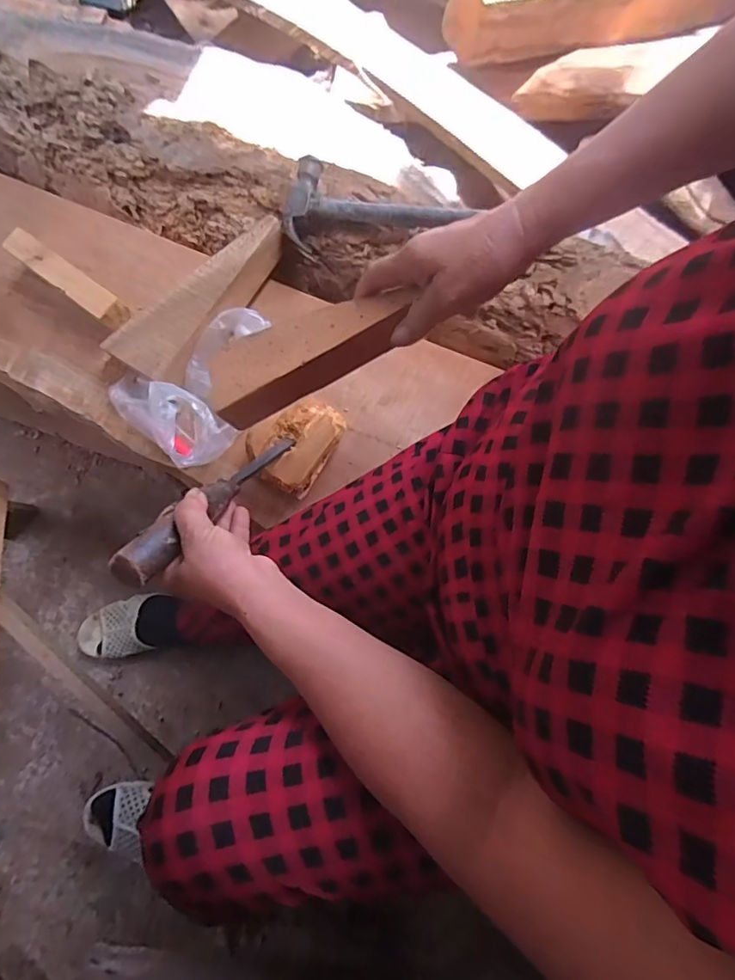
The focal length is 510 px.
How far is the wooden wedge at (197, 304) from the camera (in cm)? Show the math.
Edges: (110, 356), (278, 220)
Actual size ≈ 25.4 cm
Apparent size = √((278 - 110)² + (356 - 220)²) = 216 px
Depth = focal length × actual size / apparent size = 510 × 25.4 / 216 = 60.0 cm
